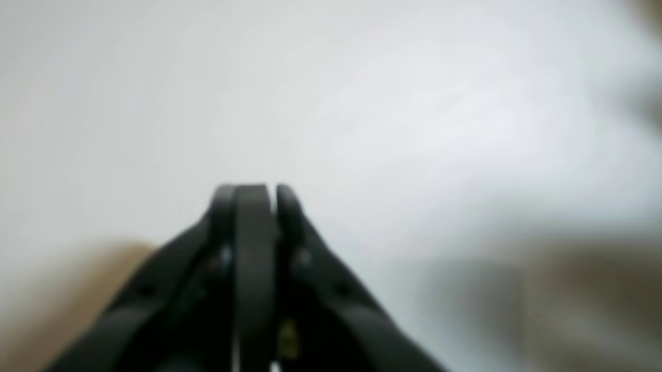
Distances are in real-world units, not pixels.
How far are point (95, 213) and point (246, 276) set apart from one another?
0.078 m

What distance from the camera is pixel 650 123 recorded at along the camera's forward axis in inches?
7.13

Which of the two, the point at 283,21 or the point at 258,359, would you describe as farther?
the point at 283,21

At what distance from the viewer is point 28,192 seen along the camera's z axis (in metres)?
0.147

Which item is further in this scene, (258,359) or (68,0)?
(68,0)

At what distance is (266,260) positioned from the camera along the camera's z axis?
0.099m

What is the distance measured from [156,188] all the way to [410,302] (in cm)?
8.9

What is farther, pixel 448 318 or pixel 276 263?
pixel 448 318

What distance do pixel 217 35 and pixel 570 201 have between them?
125 mm

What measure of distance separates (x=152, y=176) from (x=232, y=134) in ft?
0.094

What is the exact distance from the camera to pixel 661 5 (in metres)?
0.185

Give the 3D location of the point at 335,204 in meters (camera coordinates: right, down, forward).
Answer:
(0.001, 0.006, 0.163)

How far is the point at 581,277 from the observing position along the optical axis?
0.571 feet

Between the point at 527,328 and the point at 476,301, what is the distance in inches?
0.75

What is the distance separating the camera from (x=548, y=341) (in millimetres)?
171

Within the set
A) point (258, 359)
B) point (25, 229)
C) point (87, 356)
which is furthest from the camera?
point (25, 229)

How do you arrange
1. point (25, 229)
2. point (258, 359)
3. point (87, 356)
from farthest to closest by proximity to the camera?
1. point (25, 229)
2. point (258, 359)
3. point (87, 356)

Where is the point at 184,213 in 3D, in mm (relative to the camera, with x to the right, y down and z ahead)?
(-47, 9, 155)

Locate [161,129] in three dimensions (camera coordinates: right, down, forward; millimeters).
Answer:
(-54, -18, 155)

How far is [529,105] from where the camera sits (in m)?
0.175

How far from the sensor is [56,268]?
0.482 ft

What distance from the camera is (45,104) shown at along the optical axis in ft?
0.492

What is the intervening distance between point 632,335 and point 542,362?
0.102 ft
